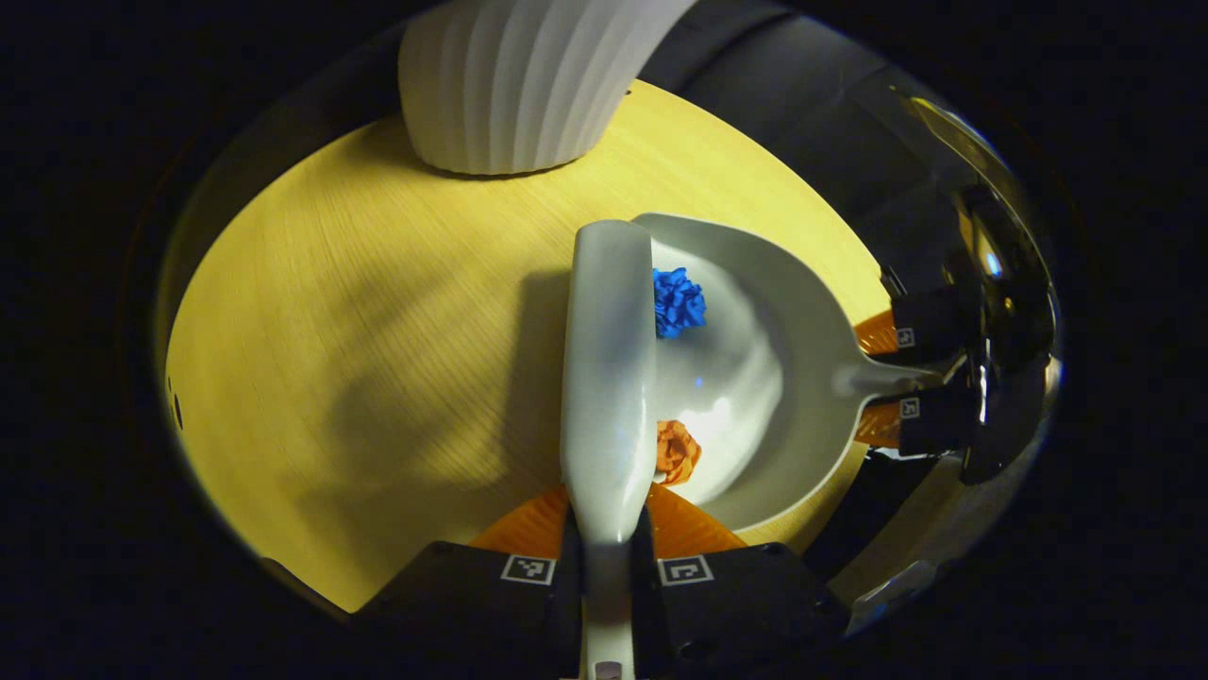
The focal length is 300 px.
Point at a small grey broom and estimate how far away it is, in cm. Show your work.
Pixel: (608, 359)
Edges: (560, 450), (649, 451)
Size in pixels = √((649 - 560)² + (451 - 450)²) = 89 px
Physical size ≈ 3.2 cm
Depth = focal length · physical size / size in pixels = 300 · 3.2 / 89 = 10.8 cm
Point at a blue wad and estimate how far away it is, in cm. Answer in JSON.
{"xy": [679, 302], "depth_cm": 16.5}
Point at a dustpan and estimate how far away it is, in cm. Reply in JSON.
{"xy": [755, 377], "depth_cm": 19.0}
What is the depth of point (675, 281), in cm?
16.6
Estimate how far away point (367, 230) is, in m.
0.16
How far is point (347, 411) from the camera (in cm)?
13.8
